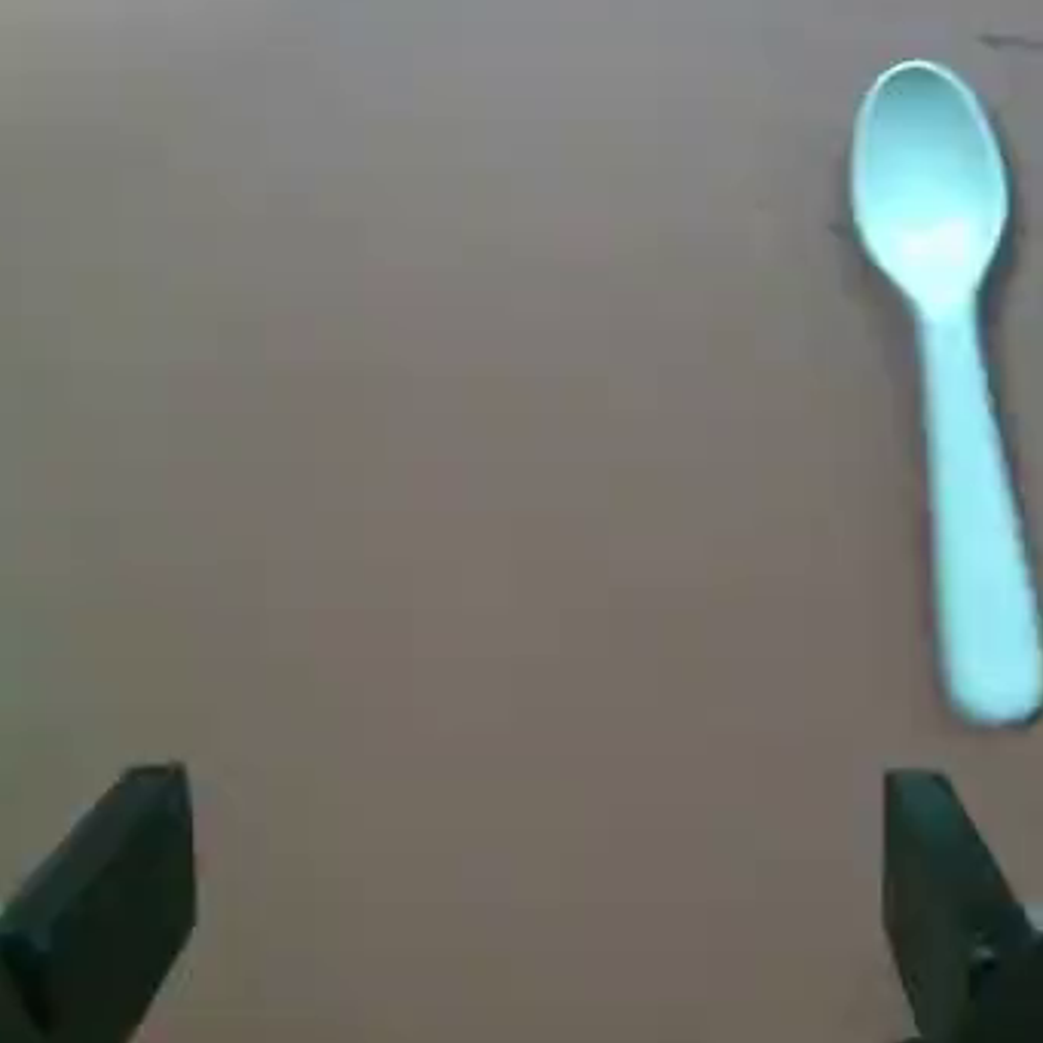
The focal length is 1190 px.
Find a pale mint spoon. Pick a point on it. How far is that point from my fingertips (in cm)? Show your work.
Where the fingertips would meet: at (547, 784), depth: about 15.6 cm
Pale mint spoon: at (931, 181), depth: about 26.4 cm
Forward = object depth - fingertip depth = 26.4 - 15.6 = 10.8 cm
Right of the fingertips: about 8.0 cm
Down from the fingertips: about -9.6 cm
Total distance = sqrt(forward^2 + right^2 + down^2) = sqrt(10.8^2 + 8.0^2 + (-9.6)^2) = 16.5 cm
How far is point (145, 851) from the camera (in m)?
0.125
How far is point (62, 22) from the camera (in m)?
0.332
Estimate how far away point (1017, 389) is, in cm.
26.9
